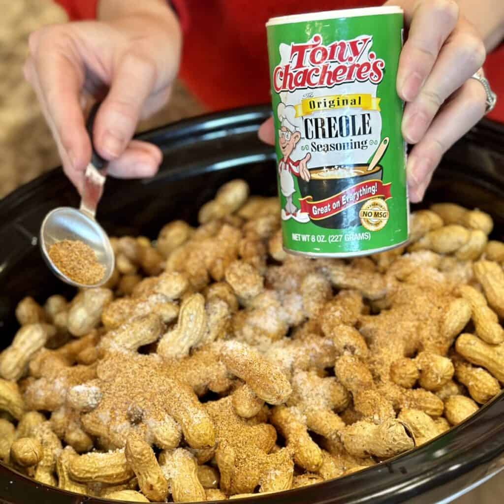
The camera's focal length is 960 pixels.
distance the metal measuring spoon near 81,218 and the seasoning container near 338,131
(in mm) 171 millimetres
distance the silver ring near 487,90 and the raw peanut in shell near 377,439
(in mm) 200 millimetres
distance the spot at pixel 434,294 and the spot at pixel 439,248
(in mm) 45 millimetres
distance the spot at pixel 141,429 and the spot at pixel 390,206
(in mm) 163 millimetres
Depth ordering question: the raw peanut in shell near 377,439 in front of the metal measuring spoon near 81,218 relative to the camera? Yep
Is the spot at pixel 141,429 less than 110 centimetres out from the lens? Yep
